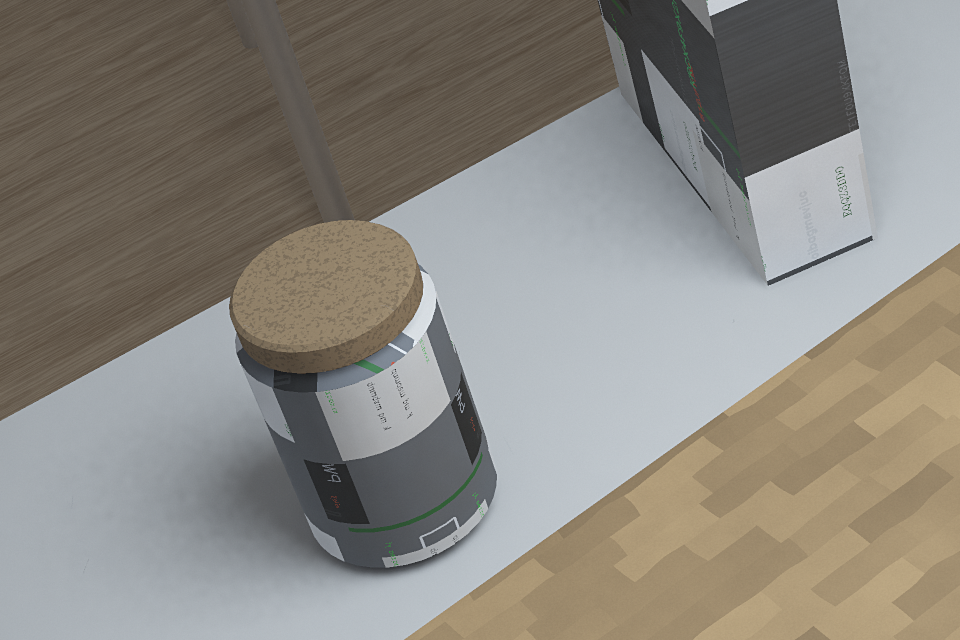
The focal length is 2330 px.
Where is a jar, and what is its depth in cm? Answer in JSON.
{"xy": [363, 393], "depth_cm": 88.6}
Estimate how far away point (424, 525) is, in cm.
93.6
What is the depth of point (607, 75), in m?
2.276
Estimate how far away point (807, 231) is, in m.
1.016
